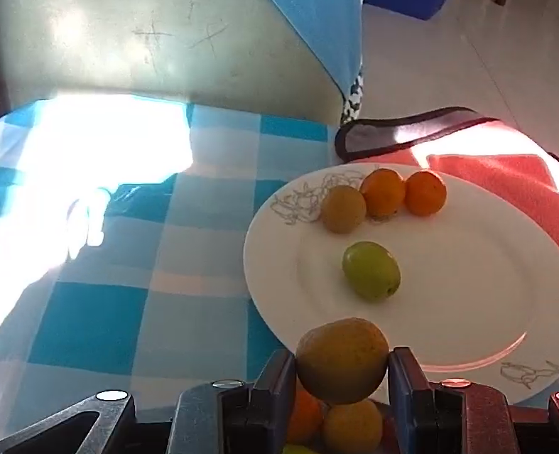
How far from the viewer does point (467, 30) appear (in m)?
1.679

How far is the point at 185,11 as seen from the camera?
38.9 cm

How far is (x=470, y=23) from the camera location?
1747 millimetres

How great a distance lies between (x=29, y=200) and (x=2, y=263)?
6.0 cm

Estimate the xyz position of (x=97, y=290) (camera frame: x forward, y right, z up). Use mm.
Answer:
(281, -101, -35)

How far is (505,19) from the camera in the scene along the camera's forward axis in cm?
188.6

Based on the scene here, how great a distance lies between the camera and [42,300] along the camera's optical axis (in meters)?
0.272

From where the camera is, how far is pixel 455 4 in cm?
190.9

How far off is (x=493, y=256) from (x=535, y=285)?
0.035 meters

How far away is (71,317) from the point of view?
0.264m

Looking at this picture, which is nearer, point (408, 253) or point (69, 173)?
point (408, 253)

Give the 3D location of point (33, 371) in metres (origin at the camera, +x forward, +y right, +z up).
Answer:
(0.236, -0.124, -0.070)

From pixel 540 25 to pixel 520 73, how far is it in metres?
0.691

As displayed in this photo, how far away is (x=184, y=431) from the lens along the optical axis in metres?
0.084

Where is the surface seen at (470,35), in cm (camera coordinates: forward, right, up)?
(165.0, 63.9, 66.4)

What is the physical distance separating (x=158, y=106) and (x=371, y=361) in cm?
34.1

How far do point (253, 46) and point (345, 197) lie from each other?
16.4 cm

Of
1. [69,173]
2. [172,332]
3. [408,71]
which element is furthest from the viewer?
[408,71]

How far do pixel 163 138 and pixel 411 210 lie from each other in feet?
0.642

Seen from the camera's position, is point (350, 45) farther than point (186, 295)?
Yes

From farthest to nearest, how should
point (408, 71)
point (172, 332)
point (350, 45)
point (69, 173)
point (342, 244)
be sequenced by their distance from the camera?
point (408, 71) → point (350, 45) → point (69, 173) → point (342, 244) → point (172, 332)

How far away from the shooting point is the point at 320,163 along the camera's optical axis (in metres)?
0.401

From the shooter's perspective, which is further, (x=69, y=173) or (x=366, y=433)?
(x=69, y=173)
